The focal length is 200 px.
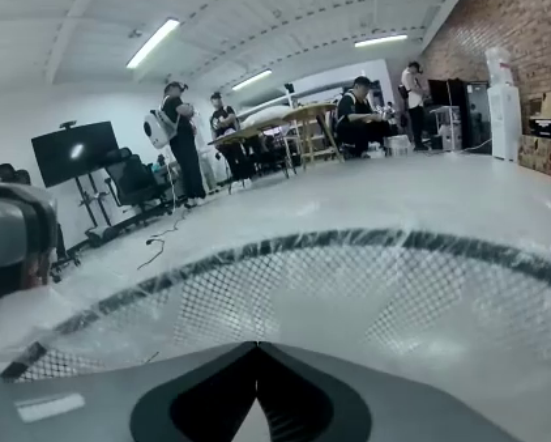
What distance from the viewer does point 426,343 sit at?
0.244m

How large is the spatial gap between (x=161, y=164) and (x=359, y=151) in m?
3.204

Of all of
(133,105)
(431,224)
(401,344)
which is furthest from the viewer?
(133,105)

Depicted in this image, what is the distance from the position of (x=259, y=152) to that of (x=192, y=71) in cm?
263.9

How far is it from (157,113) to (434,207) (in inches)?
124.35

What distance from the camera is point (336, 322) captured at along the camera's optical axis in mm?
339

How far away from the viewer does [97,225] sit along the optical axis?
2.347 m

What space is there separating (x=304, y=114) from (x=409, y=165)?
1209mm

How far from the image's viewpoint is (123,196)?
2301mm

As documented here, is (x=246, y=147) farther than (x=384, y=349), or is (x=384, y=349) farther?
(x=246, y=147)

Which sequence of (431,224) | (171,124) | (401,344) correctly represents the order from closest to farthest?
(401,344) → (431,224) → (171,124)

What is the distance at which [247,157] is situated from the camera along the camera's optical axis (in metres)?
4.208

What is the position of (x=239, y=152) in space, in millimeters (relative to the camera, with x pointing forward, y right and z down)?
(4097, -740, -1461)

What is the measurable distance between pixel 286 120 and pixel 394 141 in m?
1.255

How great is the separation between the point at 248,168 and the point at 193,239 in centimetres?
338.0

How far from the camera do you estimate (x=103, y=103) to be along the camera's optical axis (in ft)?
8.366

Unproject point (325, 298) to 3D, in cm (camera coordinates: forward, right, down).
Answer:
(40.4, 11.2, 16.7)

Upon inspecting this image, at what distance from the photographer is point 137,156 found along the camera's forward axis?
262.4 centimetres

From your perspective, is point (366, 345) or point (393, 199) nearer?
point (366, 345)

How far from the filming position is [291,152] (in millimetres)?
4967

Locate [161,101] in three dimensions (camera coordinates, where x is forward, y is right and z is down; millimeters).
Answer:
(3641, -2389, -2673)

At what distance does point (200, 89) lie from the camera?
448.3 centimetres

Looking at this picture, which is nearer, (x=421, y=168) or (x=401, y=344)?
(x=401, y=344)
